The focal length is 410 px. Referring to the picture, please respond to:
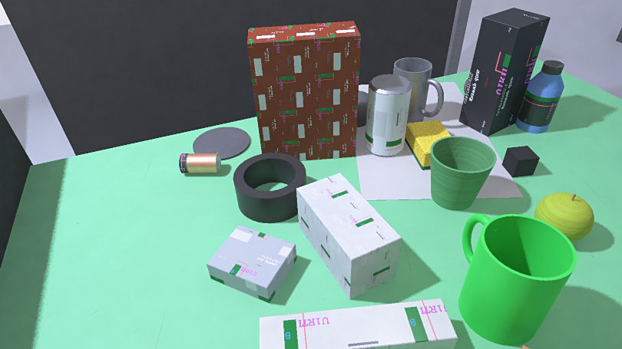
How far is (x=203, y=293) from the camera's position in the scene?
1.597ft

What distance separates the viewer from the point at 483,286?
40.2 centimetres

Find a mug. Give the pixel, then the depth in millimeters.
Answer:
(504, 291), 382 millimeters

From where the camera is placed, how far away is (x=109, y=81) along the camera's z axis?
97.7cm

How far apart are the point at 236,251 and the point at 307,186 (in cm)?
12.2

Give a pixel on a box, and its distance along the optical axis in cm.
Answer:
(348, 235), 45.7 cm

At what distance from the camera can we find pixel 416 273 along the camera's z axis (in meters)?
0.501

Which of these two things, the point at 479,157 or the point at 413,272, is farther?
the point at 479,157

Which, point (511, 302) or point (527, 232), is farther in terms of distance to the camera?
point (527, 232)

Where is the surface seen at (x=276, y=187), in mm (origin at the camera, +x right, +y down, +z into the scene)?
(-54, 20, 636)

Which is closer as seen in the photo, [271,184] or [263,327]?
[263,327]

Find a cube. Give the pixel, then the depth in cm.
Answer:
(520, 161), 61.7 cm

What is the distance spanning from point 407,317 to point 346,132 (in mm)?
328

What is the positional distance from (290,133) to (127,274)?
313 millimetres

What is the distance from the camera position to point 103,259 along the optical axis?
0.532 metres

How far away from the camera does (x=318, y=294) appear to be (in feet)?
1.578

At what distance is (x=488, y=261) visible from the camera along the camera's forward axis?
38.3cm

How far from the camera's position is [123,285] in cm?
49.9

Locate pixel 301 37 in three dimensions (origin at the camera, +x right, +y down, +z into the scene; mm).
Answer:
(-14, -191, 564)

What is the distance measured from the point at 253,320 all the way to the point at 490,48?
21.43 inches
